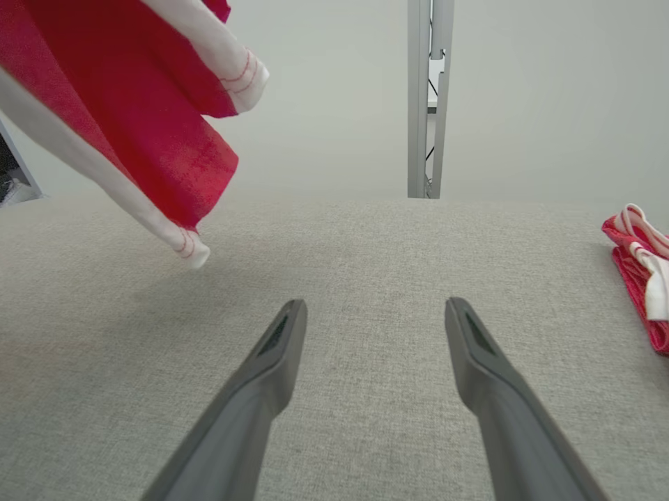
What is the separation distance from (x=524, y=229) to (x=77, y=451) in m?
0.352

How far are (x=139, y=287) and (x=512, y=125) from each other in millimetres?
591

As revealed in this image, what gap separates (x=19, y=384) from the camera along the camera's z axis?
0.223 m

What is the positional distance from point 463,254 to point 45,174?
1050 mm

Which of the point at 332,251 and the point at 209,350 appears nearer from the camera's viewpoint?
the point at 209,350

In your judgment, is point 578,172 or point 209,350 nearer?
point 209,350

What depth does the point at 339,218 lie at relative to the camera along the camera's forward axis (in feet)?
1.157

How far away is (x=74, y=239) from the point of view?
1.353 ft

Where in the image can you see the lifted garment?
(126, 118)

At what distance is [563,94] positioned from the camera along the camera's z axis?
510 mm

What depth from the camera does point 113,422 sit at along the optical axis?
18.7 cm

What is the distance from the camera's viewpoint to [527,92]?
0.526m

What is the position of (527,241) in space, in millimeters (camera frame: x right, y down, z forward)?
(170, -8, 285)

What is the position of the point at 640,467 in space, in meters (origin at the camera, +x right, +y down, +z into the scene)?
(0.132, 0.095, 0.130)

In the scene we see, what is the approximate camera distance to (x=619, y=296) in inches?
8.46

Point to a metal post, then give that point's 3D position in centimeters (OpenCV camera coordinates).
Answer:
(428, 97), at (16.4, -26.9, 58.1)

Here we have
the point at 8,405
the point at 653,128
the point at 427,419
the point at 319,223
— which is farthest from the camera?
the point at 653,128

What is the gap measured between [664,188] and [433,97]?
0.439 metres

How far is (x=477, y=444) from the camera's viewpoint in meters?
0.149
